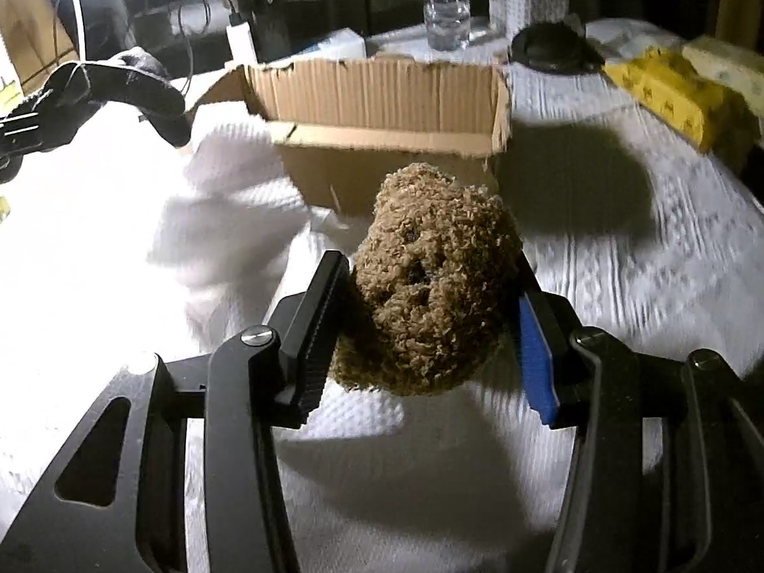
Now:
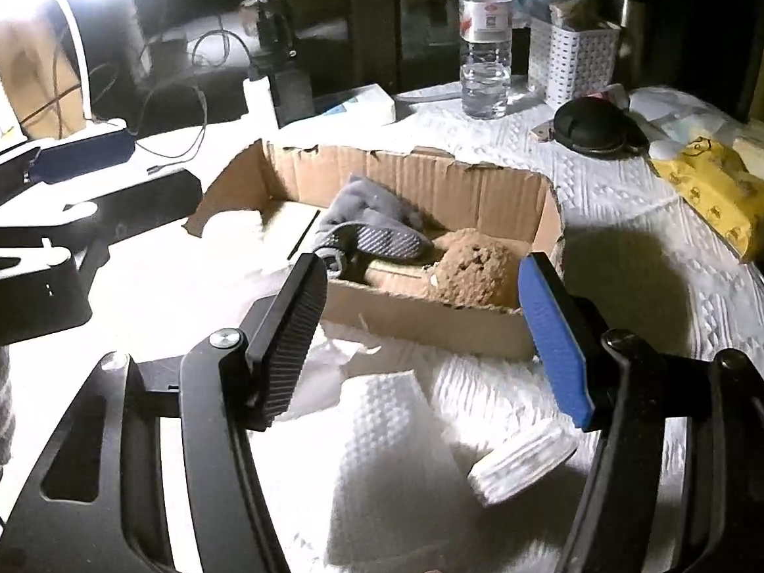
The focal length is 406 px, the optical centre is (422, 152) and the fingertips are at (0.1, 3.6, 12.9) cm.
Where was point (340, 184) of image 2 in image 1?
[314, 95]
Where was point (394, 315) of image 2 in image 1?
[362, 181]
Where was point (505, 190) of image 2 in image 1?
[461, 84]
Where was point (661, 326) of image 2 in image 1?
[623, 200]
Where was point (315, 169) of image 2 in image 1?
[292, 86]
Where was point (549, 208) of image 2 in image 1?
[502, 97]
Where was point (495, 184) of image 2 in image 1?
[451, 80]
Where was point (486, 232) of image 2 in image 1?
[448, 127]
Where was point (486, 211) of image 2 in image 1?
[446, 105]
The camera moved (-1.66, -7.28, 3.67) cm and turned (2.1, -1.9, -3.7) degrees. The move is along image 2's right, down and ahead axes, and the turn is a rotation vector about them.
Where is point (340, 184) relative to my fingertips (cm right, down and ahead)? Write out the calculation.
In image 1: (314, 95)
Lens distortion: small
Without the rotation = (314, 95) rotated by (-2.1, 1.9, 3.7) degrees = (332, 104)
Disparity in y = 104 - 184 = -80 px
Pixels from centre = 104 - 152 = -48 px
Depth = (focal length · move down - pixels from centre · move ahead) / disparity = (406 · (-7.28) - (-48) · 3.67) / (-80) = (-2955.68 - (-176.16)) / (-80) = -2779.52 / (-80) = 34.7 cm
Right of the camera ≈ -7.1 cm
Down from the camera ≈ 2.9 cm
Offset = (right, down, depth) - fingertips = (-7.1, 2.9, 34.7) - (0.1, 3.6, 12.9) = (-7.2, -0.7, 21.8) cm
Between the fingers? no
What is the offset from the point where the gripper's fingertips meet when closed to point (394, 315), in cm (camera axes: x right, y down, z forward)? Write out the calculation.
In image 1: (362, 181)
Lens distortion: too large to triangulate
Depth ≈ 22.8 cm
Right of the camera ≈ -1.7 cm
Down from the camera ≈ 9.8 cm
Offset = (right, down, depth) - fingertips = (-1.7, 9.8, 22.8) - (0.1, 3.6, 12.9) = (-1.8, 6.2, 9.9) cm
Between the fingers? no
